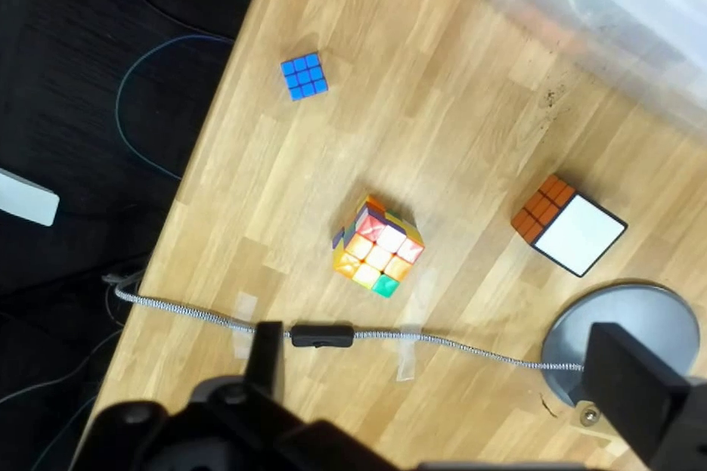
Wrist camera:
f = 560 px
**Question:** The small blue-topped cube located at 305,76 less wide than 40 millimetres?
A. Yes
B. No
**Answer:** A.

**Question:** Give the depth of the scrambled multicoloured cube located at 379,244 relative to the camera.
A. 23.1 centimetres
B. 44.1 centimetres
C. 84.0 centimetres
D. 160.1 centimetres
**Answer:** B.

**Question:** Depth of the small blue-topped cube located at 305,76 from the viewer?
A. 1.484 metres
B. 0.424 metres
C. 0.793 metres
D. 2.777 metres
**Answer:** B.

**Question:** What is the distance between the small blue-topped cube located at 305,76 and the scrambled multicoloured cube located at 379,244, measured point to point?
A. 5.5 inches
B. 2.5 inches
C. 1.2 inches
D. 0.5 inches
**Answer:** A.

